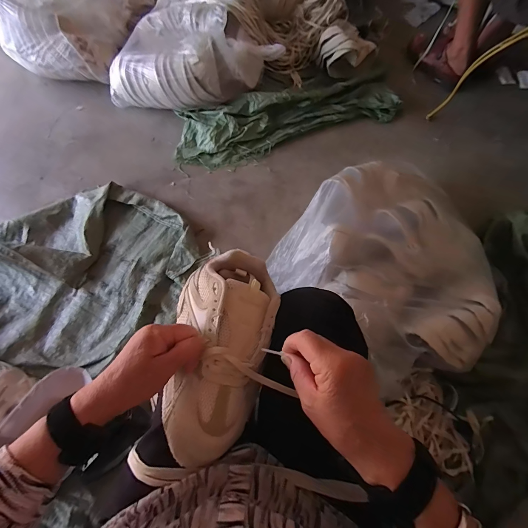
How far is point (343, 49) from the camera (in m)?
0.980
